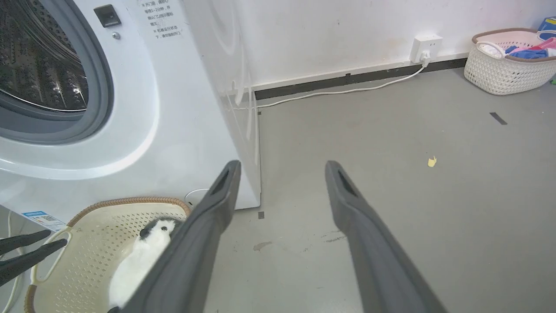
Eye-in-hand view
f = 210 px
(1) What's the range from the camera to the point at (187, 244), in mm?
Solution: 66
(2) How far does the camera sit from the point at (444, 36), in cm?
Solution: 79.2
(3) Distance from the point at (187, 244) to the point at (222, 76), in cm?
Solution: 33.2
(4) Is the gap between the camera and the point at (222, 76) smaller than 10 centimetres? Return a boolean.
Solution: false
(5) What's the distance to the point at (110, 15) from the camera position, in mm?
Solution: 239
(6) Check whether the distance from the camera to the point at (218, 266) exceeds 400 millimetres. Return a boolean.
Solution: true
